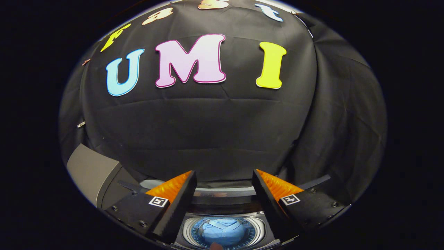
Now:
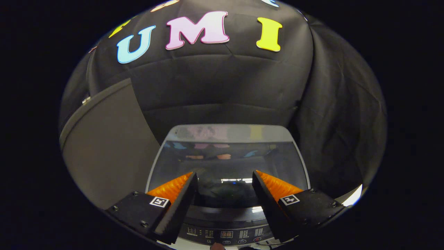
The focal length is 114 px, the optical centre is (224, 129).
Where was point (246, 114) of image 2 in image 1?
[242, 158]
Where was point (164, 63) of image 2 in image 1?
[155, 103]
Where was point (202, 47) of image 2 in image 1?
[195, 88]
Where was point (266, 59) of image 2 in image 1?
[265, 100]
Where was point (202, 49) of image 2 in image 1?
[195, 91]
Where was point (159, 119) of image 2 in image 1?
[155, 159]
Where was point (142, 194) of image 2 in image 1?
on the gripper
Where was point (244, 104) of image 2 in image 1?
[241, 149]
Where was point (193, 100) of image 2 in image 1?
[187, 145]
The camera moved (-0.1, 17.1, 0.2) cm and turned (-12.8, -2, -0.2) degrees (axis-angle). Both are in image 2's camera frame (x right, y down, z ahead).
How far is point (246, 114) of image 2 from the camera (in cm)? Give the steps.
Match in image 1: (242, 158)
Lens distortion: too large to triangulate
Depth by eye ~ 77.5 cm
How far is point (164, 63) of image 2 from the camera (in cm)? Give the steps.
Match in image 1: (155, 103)
Lens distortion: too large to triangulate
Depth by eye ~ 47.5 cm
